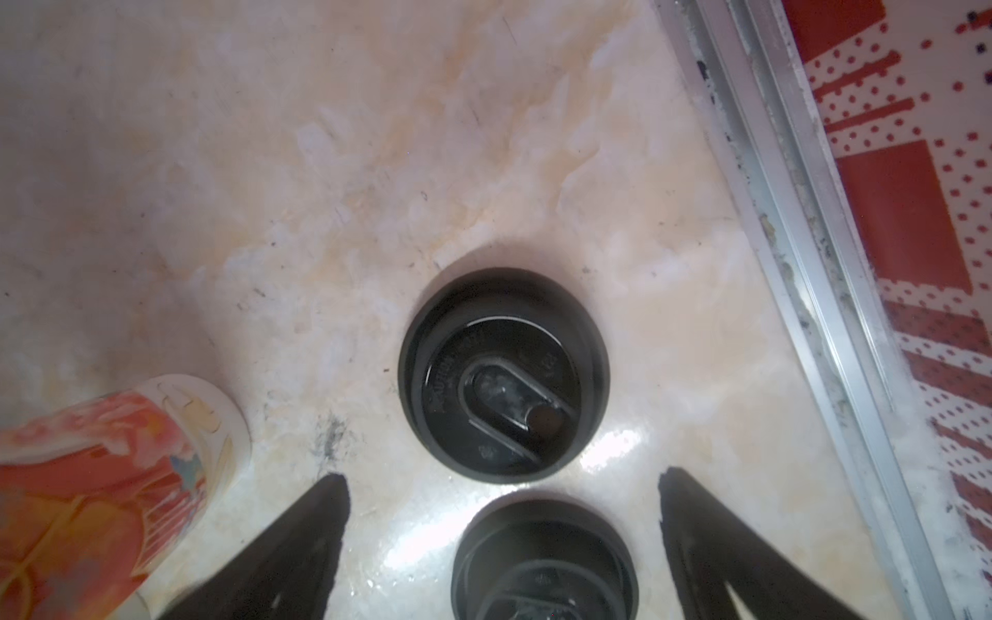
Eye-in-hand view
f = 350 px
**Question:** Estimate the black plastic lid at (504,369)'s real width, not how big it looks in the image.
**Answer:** approx. 8.4 cm

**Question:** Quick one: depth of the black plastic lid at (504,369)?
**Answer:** approx. 13.7 cm

